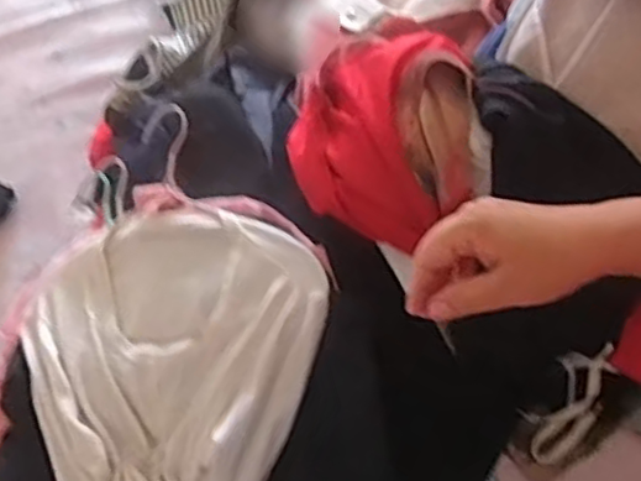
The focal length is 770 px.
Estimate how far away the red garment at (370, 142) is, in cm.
82.6
